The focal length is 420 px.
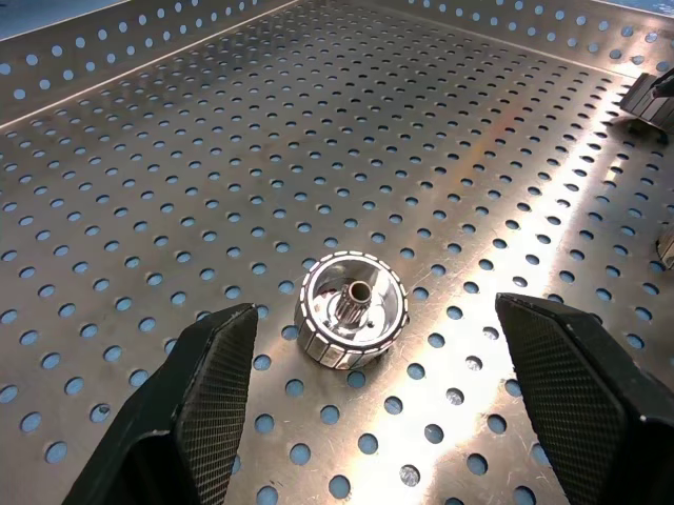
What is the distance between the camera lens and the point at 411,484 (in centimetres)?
15.0

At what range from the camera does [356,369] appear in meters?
0.18

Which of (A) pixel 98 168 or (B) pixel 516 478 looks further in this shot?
(A) pixel 98 168

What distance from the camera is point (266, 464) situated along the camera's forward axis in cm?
15.4

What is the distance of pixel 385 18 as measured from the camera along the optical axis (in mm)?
404

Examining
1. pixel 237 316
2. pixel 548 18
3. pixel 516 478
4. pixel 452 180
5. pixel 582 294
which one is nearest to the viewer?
pixel 237 316

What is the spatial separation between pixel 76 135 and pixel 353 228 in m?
0.19

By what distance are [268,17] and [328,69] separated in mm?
113

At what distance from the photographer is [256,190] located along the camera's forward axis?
0.25 meters

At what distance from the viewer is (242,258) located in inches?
8.47

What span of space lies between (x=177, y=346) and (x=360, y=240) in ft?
0.52

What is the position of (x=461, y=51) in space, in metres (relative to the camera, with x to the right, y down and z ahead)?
(0.109, -0.179, 0.364)

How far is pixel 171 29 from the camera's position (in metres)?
0.34

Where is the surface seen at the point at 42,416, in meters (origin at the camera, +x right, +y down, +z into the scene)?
(-0.116, 0.064, 0.162)

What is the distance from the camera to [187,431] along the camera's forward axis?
63 millimetres

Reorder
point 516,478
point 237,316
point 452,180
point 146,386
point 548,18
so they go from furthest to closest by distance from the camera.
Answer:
1. point 548,18
2. point 452,180
3. point 516,478
4. point 237,316
5. point 146,386

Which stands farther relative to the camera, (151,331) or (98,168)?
(98,168)

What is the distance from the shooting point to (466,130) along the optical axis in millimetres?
291

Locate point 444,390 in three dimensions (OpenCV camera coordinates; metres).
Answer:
(0.044, 0.057, 0.173)

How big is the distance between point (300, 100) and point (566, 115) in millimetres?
198

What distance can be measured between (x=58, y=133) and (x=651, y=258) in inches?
14.32

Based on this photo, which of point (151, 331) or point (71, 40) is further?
point (71, 40)

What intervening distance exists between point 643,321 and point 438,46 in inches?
11.14
